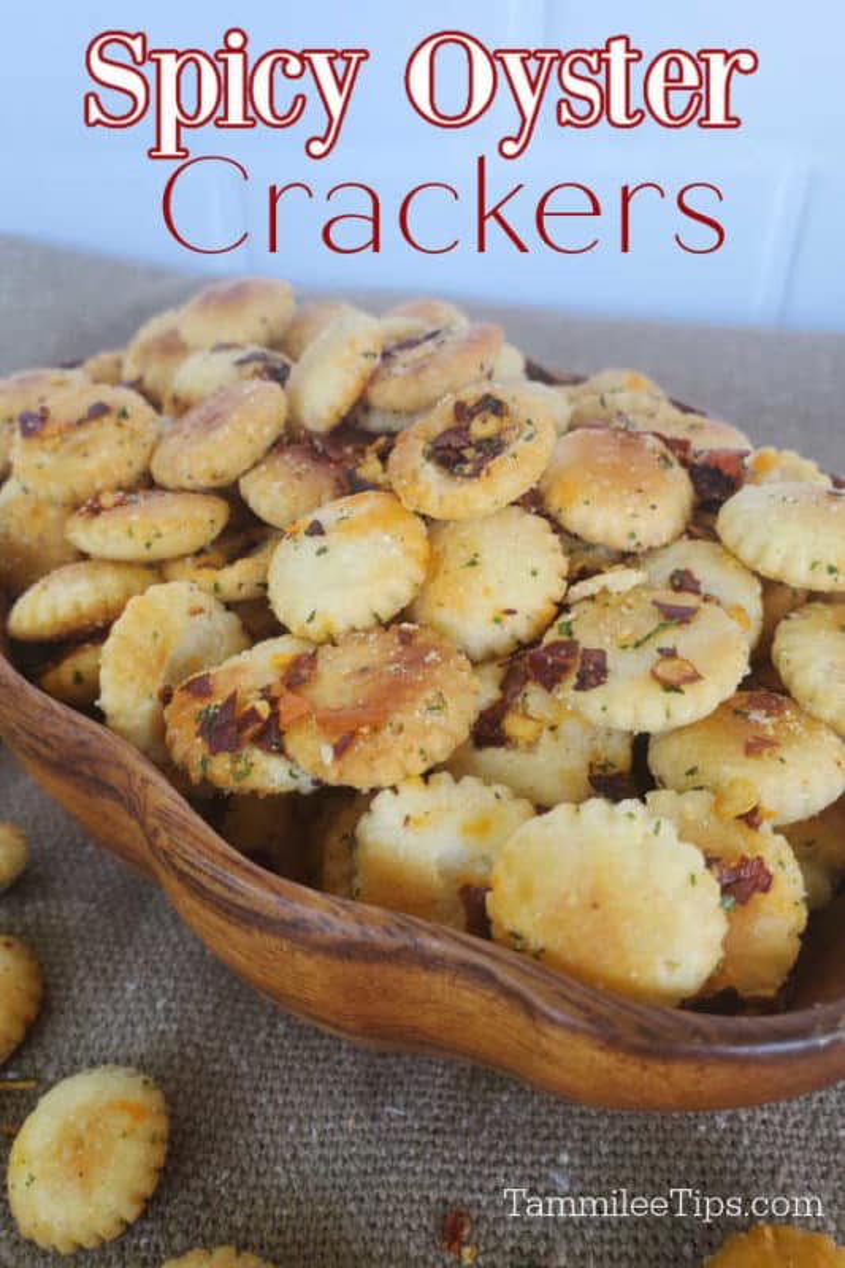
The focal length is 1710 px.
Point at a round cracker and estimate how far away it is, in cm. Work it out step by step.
Pixel: (611, 901)
Opposite edges: (500, 853), (718, 951)
Size in pixels = √((718 - 500)² + (951 - 853)²) = 239 px
Physical size ≈ 2.3 cm
Distance from the camera = focal length × physical size / size in pixels = 1710 × 2.3 / 239 = 16.5 cm
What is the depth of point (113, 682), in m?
0.187
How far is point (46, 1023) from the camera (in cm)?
20.4
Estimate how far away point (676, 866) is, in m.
0.165
